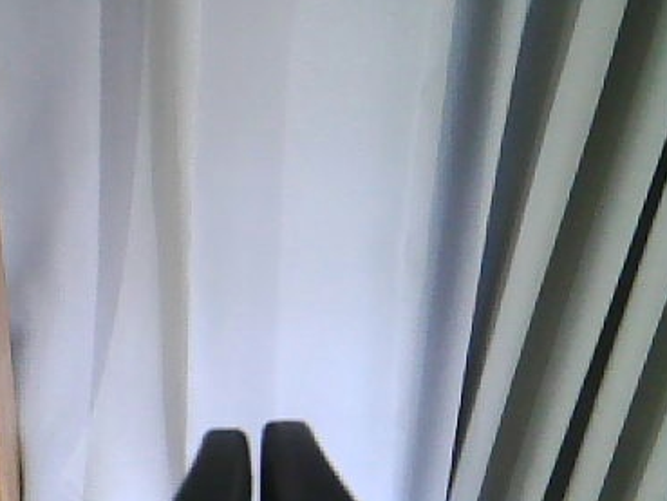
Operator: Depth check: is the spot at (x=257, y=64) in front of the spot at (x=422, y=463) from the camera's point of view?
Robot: Yes
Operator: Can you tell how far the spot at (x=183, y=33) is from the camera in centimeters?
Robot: Roughly 71.4 cm.
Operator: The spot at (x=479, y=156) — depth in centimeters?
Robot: Around 92.0 cm.
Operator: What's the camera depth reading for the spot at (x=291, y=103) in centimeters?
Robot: It's roughly 80.4 cm from the lens.
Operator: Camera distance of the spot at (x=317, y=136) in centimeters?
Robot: 81.5 cm from the camera.
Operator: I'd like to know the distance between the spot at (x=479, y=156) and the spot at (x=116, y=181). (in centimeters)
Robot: Best guess: 36.3 cm.
